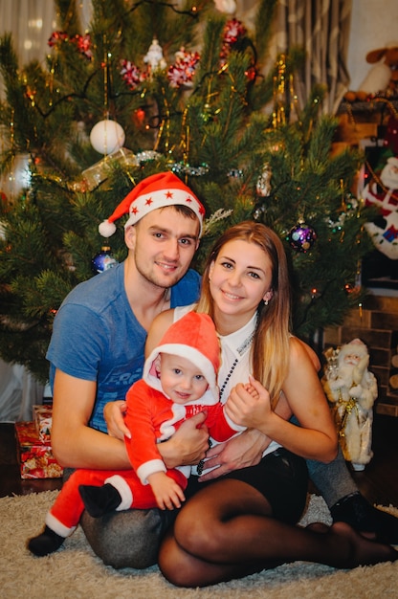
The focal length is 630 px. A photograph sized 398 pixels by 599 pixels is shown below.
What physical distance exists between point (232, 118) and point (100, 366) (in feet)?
3.65

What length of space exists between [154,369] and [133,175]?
0.87 metres

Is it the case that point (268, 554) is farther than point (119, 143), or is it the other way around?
point (119, 143)

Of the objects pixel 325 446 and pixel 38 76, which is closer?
pixel 325 446

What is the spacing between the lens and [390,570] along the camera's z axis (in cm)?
174

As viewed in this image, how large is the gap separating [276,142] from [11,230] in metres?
1.09

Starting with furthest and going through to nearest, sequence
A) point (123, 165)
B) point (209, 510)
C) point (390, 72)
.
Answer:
point (390, 72) > point (123, 165) > point (209, 510)

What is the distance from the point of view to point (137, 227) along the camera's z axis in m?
1.94

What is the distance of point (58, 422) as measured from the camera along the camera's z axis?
1.73m

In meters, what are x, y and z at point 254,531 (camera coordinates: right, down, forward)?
(0.14, 0.59, 1.60)

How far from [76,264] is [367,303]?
1862mm

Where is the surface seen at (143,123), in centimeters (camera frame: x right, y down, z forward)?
(-25, -79, 284)

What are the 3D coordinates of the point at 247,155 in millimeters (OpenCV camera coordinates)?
(187, -558, 2451)

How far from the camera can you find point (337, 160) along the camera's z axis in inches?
97.6

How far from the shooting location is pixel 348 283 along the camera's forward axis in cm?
266

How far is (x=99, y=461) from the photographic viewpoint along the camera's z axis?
1693 mm

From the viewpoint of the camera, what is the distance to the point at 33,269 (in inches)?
94.8

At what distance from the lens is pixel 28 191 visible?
2506mm

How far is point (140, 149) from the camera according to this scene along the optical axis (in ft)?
7.99

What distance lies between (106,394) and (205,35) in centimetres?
151

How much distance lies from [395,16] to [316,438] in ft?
10.4

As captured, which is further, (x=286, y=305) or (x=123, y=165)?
(x=123, y=165)

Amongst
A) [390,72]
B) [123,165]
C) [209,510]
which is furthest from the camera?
[390,72]
